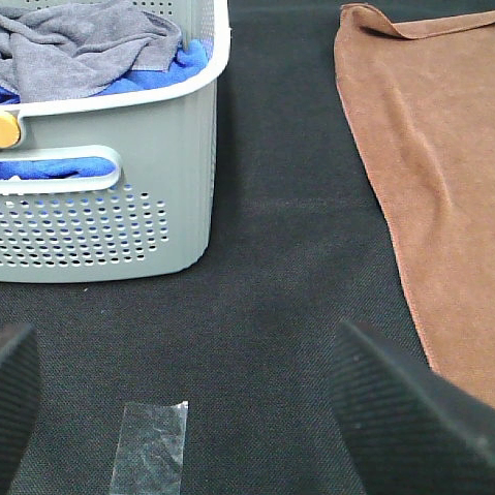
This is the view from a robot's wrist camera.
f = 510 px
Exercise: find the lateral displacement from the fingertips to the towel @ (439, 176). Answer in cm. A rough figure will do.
right: 25 centimeters
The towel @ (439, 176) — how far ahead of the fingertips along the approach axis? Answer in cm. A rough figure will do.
about 36 centimeters
